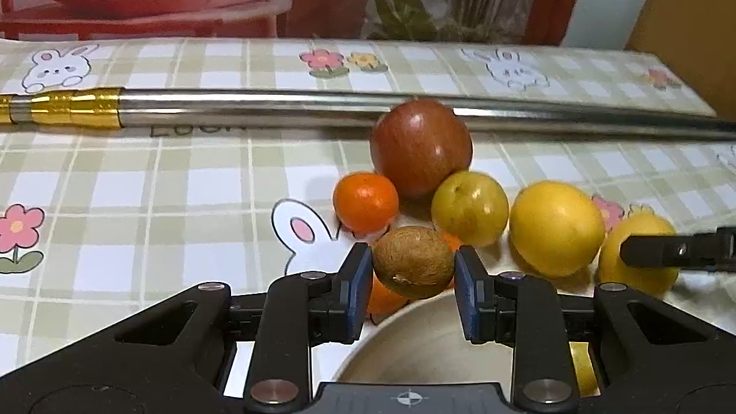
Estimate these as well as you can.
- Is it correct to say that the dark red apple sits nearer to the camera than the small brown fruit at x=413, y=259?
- No.
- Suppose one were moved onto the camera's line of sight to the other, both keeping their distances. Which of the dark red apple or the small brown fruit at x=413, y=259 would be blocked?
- The dark red apple.
